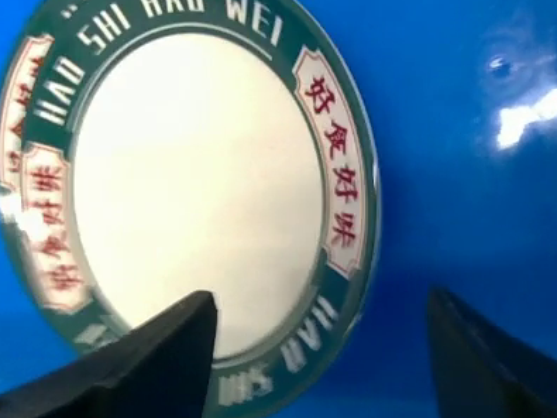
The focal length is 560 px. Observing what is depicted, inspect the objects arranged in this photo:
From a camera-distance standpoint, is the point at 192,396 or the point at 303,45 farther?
the point at 303,45

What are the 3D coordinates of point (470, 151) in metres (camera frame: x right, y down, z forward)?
(0.069, -0.021, 0.197)

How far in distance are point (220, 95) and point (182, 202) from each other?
4.9 centimetres

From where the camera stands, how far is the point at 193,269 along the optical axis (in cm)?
24.2

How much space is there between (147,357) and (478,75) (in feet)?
0.495

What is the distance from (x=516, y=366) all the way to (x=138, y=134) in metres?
0.197

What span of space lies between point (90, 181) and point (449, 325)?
191 mm

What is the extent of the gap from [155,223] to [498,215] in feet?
0.472

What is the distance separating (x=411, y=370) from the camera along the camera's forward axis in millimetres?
211

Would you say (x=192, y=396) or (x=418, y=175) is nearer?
(x=192, y=396)

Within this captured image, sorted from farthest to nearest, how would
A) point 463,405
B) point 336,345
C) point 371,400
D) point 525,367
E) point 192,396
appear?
point 371,400 > point 336,345 > point 192,396 > point 463,405 > point 525,367

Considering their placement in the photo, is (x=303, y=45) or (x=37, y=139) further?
(x=37, y=139)

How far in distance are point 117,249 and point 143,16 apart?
101 millimetres

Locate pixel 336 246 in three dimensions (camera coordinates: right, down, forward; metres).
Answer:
(0.020, 0.013, 0.195)

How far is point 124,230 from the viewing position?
0.258 meters

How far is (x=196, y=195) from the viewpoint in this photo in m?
0.239

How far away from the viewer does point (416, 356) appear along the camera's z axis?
0.210 metres

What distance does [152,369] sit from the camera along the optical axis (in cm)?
10.4

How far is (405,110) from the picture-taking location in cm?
20.7

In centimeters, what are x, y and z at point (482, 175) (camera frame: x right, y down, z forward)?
(7.4, -1.2, 19.5)

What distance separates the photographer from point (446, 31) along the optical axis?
197mm

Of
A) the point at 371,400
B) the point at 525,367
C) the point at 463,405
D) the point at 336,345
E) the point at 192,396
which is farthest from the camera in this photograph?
the point at 371,400

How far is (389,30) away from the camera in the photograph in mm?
207
